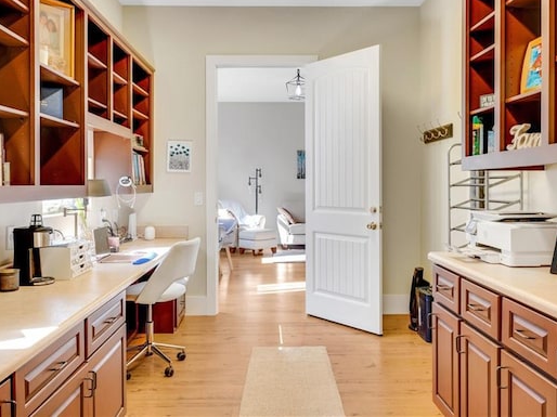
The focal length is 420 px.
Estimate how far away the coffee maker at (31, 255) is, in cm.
202.1
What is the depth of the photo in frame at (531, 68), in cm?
199.5
